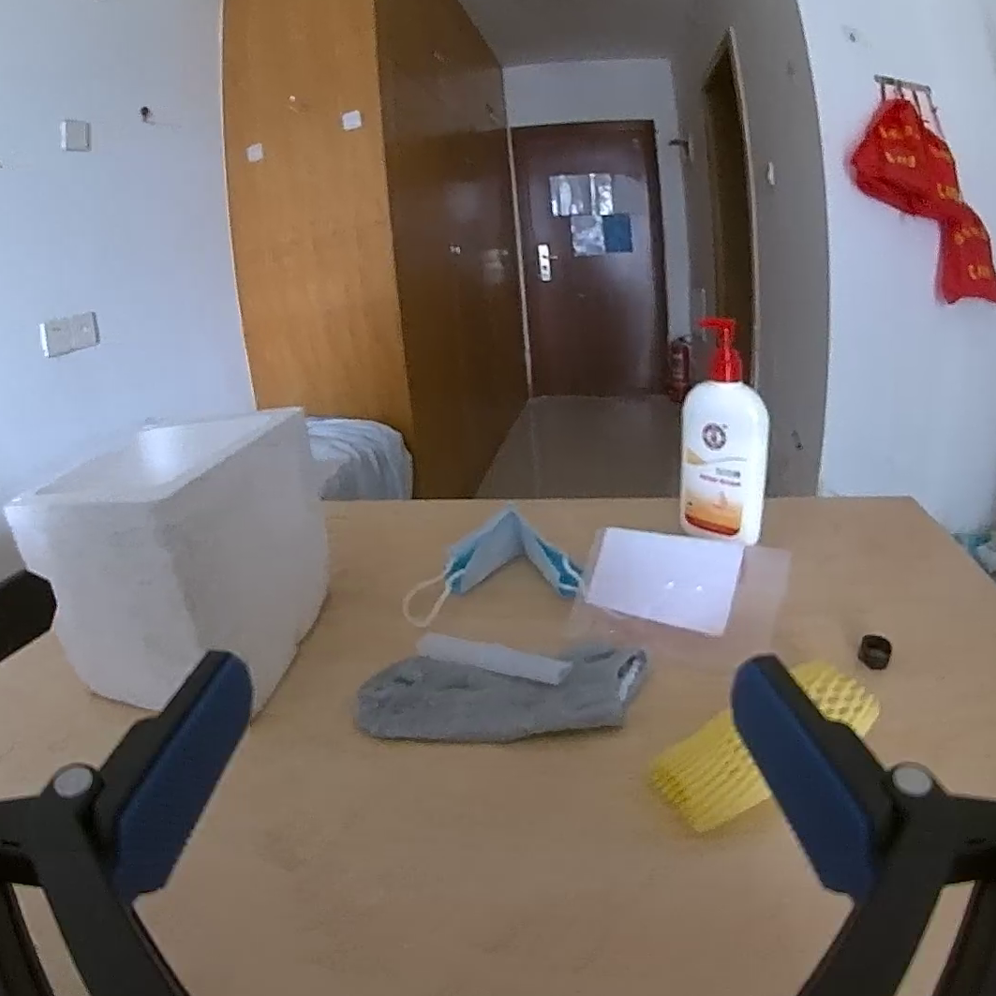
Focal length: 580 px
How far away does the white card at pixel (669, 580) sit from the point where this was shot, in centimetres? approx. 36.8 centimetres
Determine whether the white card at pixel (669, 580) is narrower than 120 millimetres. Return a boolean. true
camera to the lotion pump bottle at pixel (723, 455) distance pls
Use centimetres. approx. 44.8 centimetres
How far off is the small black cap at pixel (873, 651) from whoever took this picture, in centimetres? approx. 30.9 centimetres
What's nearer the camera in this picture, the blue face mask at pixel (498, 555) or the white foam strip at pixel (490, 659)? the white foam strip
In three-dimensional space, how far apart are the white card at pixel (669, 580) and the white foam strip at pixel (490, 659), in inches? approx. 5.1 inches
